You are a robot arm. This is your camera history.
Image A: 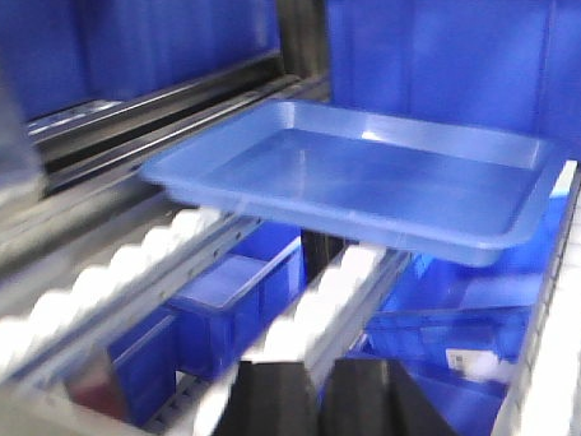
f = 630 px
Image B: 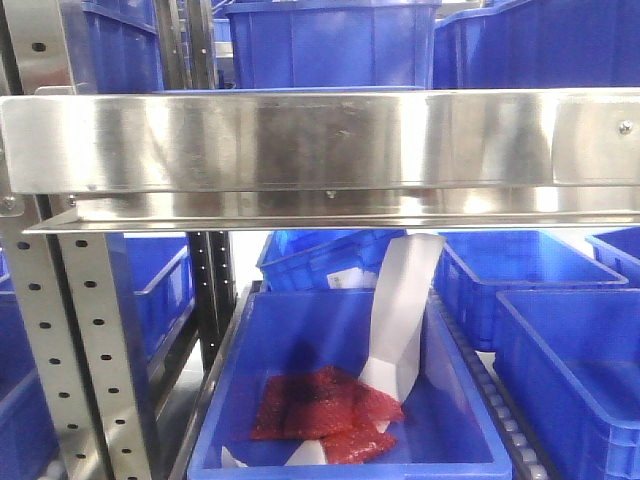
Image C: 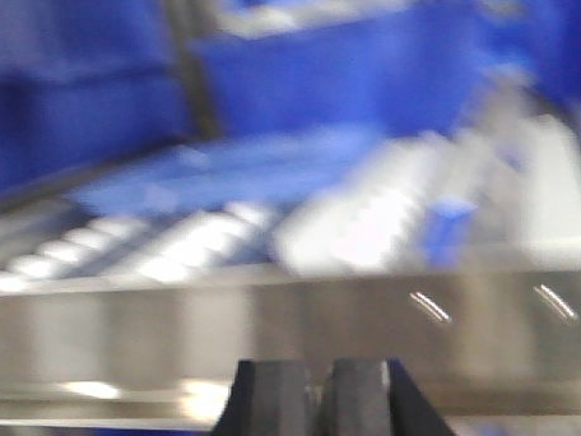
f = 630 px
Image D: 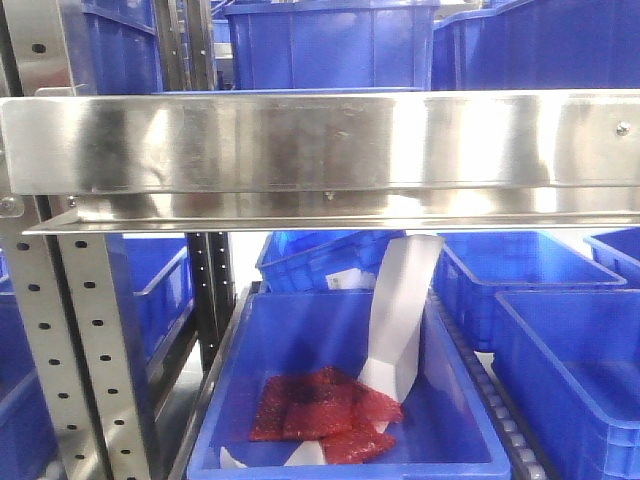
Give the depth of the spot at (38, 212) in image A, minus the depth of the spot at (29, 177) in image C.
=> -0.451 m.
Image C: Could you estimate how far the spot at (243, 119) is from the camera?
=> Approx. 0.872 m.
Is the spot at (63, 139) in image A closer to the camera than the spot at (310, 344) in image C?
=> No.
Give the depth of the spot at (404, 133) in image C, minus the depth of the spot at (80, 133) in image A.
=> 0.130 m.
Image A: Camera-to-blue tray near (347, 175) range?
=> Approx. 0.571 m.
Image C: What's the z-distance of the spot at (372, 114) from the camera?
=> Approx. 0.783 m.
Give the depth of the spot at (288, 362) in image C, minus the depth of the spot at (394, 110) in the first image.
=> -0.572 m.
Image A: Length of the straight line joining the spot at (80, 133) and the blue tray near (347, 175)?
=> Approx. 0.276 m.
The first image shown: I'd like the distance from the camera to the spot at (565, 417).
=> Approx. 0.302 m.
